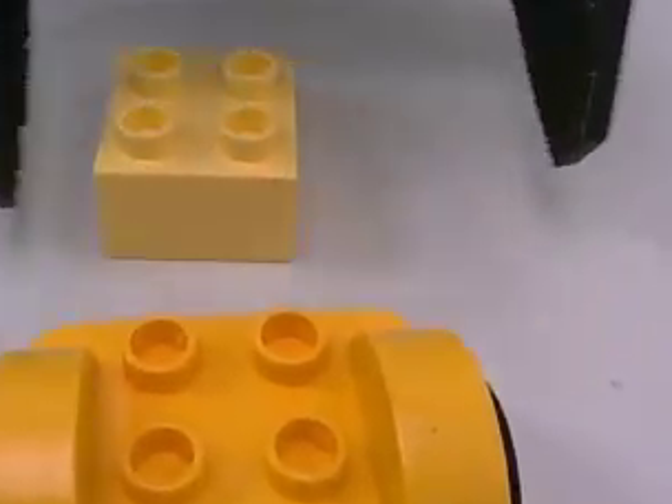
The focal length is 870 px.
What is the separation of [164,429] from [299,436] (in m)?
0.016

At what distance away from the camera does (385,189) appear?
16.8 cm

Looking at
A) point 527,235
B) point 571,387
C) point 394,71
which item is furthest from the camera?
point 394,71

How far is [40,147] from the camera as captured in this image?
16.9 centimetres

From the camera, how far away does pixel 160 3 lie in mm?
210

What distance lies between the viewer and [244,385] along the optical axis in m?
0.107

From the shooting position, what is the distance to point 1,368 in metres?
0.096

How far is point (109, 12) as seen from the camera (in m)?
0.206

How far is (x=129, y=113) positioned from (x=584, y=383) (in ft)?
0.278

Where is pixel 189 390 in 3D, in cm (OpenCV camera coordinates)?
(-1.8, 1.7, 10.6)

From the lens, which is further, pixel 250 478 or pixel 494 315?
pixel 494 315

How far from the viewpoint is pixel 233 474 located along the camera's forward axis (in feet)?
0.321

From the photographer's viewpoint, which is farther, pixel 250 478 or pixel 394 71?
pixel 394 71

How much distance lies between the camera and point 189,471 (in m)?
0.094

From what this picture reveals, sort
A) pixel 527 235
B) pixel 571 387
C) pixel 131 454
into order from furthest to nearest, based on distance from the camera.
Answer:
pixel 527 235
pixel 571 387
pixel 131 454

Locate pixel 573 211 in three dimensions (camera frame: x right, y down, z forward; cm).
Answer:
(4.4, -0.7, 16.8)

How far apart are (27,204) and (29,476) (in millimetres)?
83

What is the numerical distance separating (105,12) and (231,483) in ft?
0.472

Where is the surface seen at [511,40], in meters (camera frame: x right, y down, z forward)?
(0.040, -0.049, 0.210)

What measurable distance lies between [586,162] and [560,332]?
47mm

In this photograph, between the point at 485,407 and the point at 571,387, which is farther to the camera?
the point at 571,387

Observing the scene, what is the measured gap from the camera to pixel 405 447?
0.304ft
